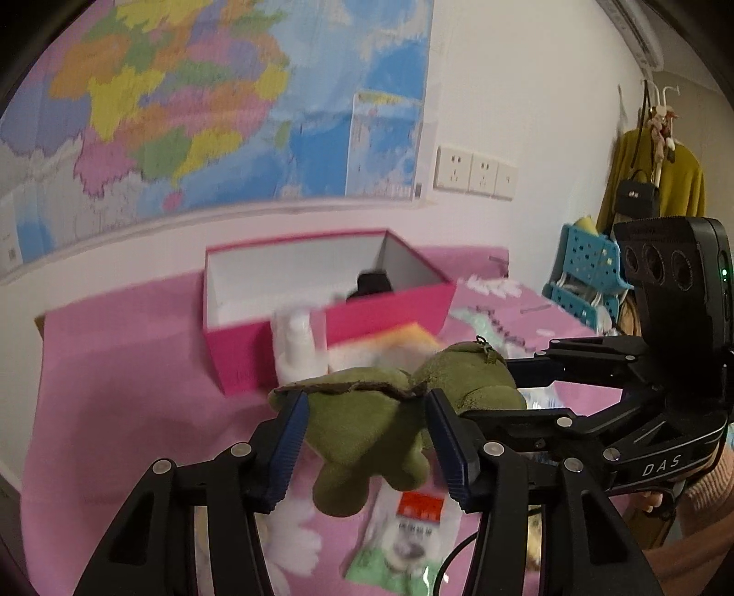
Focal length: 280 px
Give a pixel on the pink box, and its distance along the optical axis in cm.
(380, 317), 29.6 centimetres
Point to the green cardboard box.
not in this picture
